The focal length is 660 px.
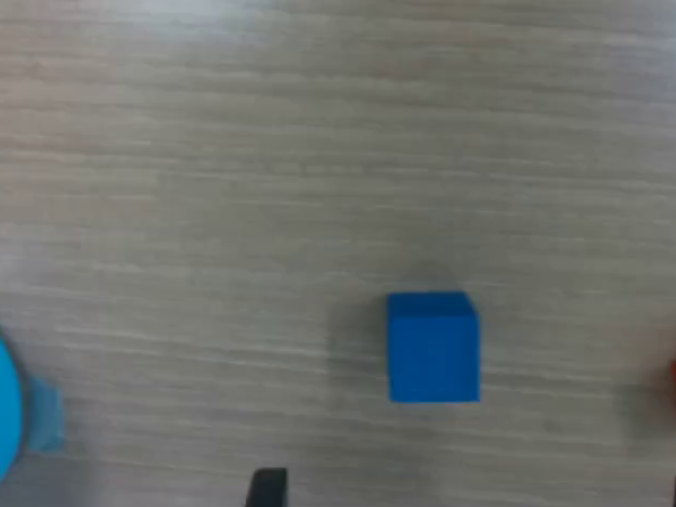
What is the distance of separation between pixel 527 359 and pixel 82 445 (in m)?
0.147

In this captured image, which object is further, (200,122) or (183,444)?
(183,444)

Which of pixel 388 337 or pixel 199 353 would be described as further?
pixel 199 353

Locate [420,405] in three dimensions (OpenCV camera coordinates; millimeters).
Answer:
(27, 49, 214)

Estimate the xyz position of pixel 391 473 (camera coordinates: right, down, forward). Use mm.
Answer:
(18, 73, 220)

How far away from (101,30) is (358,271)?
4.05 inches

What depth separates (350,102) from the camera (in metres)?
0.196

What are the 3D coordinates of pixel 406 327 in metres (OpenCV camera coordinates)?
(0.019, 0.021, 0.182)

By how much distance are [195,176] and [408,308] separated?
0.076m

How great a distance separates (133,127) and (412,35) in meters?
0.086

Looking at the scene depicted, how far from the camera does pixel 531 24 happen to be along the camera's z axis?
0.190m

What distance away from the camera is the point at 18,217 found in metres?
0.205

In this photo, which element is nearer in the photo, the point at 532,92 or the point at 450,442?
the point at 532,92

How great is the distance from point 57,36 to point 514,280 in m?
0.153

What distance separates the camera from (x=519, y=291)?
0.206 meters

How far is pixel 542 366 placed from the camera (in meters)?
0.211

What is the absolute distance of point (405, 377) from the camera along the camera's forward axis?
0.185 m

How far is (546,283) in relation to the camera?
20.5 cm

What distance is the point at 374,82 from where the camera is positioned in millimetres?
194

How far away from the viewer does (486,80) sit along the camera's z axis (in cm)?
19.3

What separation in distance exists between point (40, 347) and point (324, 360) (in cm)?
9.1
